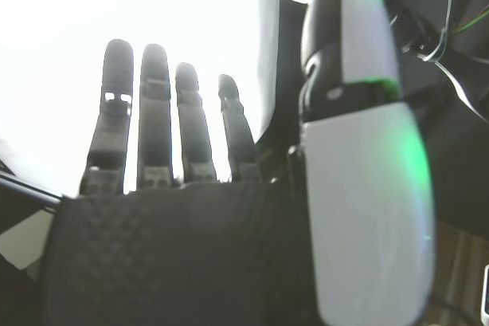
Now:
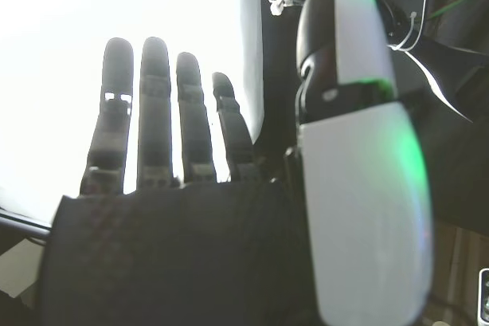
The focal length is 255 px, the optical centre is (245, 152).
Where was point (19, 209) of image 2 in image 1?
[32, 177]
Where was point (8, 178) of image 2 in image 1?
[23, 146]
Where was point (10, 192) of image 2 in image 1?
[25, 160]
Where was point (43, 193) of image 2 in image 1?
[56, 163]
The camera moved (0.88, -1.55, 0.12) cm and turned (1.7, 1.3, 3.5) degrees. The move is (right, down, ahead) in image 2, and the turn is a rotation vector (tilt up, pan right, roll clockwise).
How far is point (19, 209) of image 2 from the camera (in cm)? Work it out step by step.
Match in image 1: (32, 177)
Lens distortion: too large to triangulate
Depth by eye ≈ 36.1 cm
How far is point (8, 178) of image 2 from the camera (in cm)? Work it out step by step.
Match in image 1: (23, 146)
Lens distortion: too large to triangulate
Depth by eye ≈ 34.3 cm
